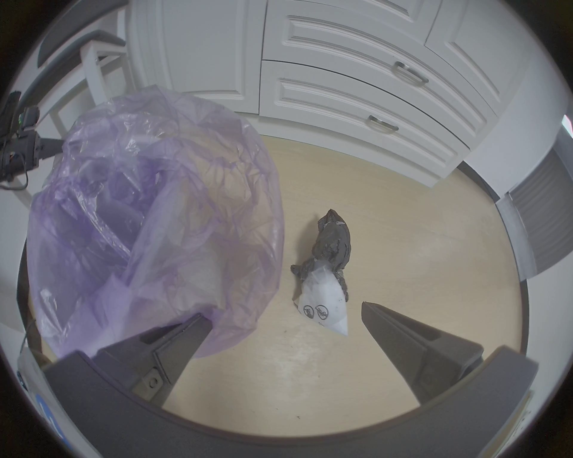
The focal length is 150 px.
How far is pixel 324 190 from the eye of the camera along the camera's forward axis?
0.43m

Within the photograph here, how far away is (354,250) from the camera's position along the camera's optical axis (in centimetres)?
35.4

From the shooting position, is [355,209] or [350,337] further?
[355,209]

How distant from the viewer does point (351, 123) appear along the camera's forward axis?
0.41m

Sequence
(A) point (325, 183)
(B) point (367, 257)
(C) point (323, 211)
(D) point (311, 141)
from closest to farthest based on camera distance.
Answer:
(B) point (367, 257), (C) point (323, 211), (A) point (325, 183), (D) point (311, 141)

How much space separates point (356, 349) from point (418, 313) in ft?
0.67

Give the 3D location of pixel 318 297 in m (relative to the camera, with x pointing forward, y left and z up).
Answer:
(0.231, -0.052, -0.108)

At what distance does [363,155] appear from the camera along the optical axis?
20.43 inches

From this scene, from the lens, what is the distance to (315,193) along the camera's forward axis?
0.42 m

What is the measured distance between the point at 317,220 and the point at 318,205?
4.7cm

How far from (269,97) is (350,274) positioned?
21.54 inches

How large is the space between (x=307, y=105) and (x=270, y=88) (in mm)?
123

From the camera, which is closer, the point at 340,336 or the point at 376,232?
the point at 340,336

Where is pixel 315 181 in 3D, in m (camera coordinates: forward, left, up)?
(0.444, -0.086, 0.143)

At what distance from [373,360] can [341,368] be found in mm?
76

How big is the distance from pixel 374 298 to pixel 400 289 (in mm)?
91

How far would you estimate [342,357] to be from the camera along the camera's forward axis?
24.1 centimetres

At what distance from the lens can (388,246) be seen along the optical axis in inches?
14.63

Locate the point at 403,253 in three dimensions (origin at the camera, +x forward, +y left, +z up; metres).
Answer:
(0.368, -0.326, -0.068)

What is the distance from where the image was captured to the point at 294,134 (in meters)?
0.51

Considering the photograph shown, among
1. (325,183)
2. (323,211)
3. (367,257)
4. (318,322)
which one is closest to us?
(318,322)

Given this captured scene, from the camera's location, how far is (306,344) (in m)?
0.25

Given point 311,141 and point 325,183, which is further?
point 311,141
